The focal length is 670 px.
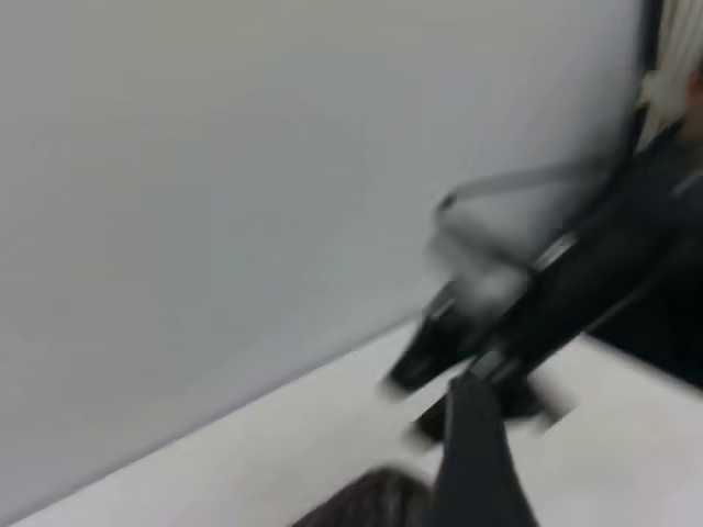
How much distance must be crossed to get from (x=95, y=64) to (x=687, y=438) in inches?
28.92

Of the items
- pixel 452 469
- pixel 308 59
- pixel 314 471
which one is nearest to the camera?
pixel 452 469

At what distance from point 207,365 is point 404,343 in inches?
13.25

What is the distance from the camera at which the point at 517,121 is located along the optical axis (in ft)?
3.259

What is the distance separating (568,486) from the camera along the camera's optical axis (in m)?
0.721

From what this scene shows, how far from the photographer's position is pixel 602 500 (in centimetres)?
70.3

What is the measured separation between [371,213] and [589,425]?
37.3cm

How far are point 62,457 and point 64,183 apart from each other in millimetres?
319

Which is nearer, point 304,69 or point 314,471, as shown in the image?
point 304,69

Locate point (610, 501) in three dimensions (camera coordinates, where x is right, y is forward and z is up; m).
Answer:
(0.259, 0.703, -0.238)

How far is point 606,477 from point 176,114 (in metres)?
0.581

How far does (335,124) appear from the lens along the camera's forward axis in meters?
0.766

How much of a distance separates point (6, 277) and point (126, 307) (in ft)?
0.412

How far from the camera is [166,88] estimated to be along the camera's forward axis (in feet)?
2.022

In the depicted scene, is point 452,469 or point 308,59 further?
point 308,59

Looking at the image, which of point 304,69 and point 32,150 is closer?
point 32,150

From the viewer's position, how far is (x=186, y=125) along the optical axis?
646 mm

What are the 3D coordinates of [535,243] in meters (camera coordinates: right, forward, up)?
(0.313, 1.196, 0.051)

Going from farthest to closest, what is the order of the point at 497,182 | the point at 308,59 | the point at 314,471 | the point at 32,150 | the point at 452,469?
the point at 497,182 > the point at 314,471 > the point at 308,59 > the point at 32,150 > the point at 452,469

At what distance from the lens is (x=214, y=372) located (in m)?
0.828

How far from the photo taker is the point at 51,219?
604mm

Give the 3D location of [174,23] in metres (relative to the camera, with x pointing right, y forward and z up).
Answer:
(-0.162, 0.594, 0.218)

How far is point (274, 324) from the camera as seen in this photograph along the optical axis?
0.855 metres
